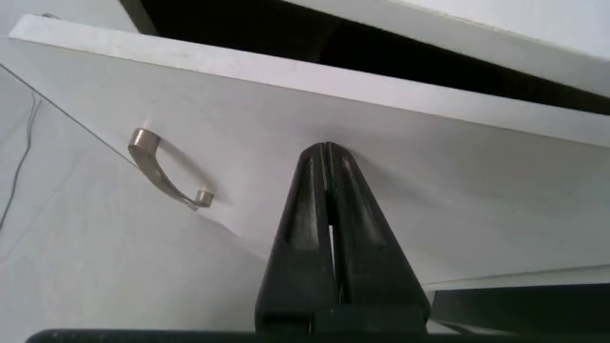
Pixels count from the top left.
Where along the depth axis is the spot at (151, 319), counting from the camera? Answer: Its depth is about 0.794 metres.
